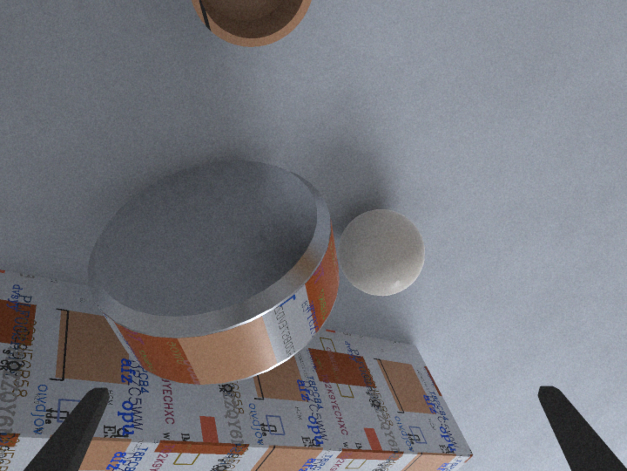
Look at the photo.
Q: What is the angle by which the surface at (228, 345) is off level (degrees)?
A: 6 degrees
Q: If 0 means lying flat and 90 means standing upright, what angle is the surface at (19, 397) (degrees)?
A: 90 degrees
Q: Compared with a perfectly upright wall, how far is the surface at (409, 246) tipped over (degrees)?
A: 40 degrees
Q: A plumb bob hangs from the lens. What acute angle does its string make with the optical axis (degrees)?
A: 43 degrees
